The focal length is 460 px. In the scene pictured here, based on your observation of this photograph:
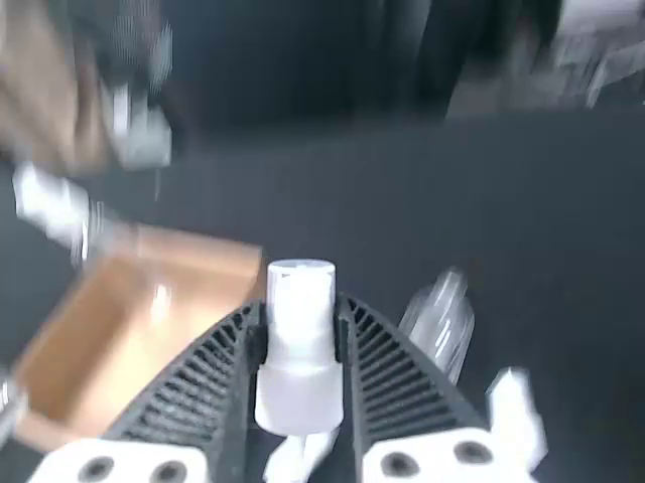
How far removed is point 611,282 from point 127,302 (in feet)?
1.172

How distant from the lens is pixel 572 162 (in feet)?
1.117

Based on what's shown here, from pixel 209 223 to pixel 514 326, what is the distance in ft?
0.874

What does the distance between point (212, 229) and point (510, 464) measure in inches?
14.24

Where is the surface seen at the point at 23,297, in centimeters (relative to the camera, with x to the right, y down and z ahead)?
(-27.7, 5.6, 43.4)

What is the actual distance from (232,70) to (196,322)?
1.273 ft

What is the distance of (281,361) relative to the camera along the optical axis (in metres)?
0.124

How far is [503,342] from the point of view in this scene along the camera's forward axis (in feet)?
0.917

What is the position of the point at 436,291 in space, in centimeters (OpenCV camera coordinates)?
(8.0, 3.6, 30.5)

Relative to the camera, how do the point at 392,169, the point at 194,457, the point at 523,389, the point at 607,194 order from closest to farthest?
the point at 194,457, the point at 523,389, the point at 607,194, the point at 392,169

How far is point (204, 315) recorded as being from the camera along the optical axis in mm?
356

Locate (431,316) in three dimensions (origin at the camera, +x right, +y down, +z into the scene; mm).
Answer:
(70, 48, 277)

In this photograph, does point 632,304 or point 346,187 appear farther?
point 346,187

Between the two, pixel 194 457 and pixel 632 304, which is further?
pixel 632 304

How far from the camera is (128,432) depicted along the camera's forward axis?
0.082 metres

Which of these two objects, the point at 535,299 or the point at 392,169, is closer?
the point at 535,299

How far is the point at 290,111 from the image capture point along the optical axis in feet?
2.192

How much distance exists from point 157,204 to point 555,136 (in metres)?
0.362

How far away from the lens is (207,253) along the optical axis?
0.339m

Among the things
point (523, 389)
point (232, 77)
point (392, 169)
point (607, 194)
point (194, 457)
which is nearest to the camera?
point (194, 457)

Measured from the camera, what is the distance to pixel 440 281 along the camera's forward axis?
1.033ft

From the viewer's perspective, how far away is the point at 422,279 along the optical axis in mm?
320

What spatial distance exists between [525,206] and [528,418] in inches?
5.87
